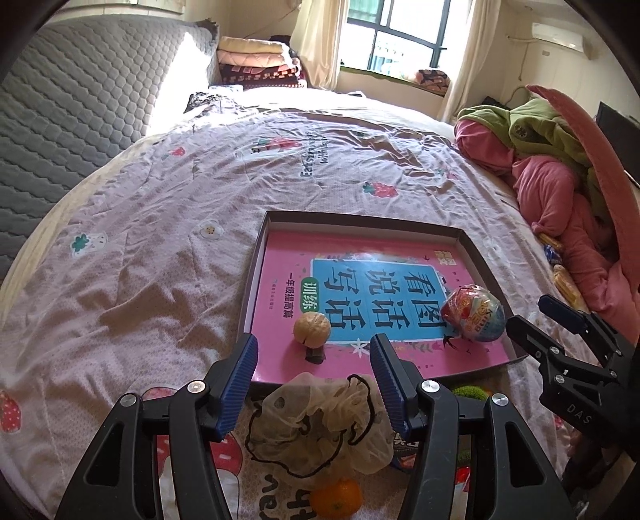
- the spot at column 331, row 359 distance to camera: 0.21 meters
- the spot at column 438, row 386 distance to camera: 0.07 meters
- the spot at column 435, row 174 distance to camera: 0.54 meters
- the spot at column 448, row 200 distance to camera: 0.47 meters
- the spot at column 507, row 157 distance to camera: 0.63 meters
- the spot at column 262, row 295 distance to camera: 0.26 meters
